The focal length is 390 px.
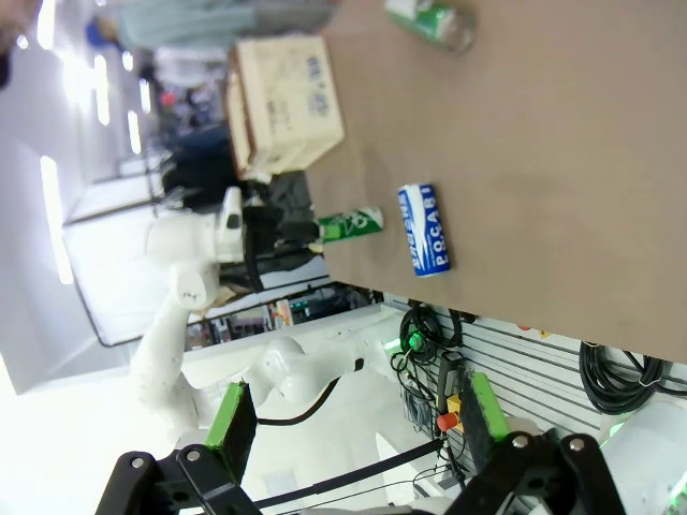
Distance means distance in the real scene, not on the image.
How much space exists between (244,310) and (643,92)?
244.1 cm

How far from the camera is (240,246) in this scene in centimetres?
64.2

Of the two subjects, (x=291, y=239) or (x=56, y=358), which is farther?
(x=56, y=358)

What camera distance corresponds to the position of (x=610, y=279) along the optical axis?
30.7 cm

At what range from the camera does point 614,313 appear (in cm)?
30.7

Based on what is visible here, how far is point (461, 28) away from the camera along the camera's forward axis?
38.7 cm

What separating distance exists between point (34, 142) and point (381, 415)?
2898mm

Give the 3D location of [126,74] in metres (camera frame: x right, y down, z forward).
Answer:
(-1.555, -1.337, 2.289)

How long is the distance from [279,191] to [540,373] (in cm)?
146.9

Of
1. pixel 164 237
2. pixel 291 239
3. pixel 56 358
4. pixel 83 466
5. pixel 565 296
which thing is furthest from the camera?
pixel 56 358

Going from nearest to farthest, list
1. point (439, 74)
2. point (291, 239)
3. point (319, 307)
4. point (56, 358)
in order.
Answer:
1. point (439, 74)
2. point (291, 239)
3. point (56, 358)
4. point (319, 307)

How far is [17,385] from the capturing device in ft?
4.485

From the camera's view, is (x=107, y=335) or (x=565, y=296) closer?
(x=565, y=296)

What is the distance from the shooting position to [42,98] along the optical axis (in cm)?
204.8

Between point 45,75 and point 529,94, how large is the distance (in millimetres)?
3141

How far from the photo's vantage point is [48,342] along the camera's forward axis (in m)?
1.984

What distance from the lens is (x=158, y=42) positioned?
135.7cm

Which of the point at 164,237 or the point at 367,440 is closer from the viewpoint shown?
the point at 164,237

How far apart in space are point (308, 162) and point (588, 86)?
0.827 meters

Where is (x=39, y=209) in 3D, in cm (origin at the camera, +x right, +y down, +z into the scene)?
(-206.6, -34.6, 208.2)

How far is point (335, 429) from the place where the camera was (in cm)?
180.7

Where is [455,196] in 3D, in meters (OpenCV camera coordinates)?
(0.155, -0.087, 0.516)

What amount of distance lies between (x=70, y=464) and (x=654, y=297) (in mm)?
2155
